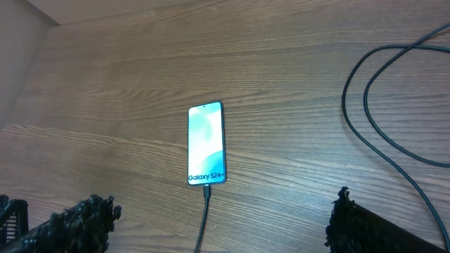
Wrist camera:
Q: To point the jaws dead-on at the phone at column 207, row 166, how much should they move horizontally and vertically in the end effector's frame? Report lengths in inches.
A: left 1.2 inches, down 6.7 inches
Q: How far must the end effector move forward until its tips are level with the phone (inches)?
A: ~11.0 inches
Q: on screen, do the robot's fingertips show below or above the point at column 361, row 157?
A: below
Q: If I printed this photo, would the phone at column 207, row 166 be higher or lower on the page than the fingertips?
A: higher
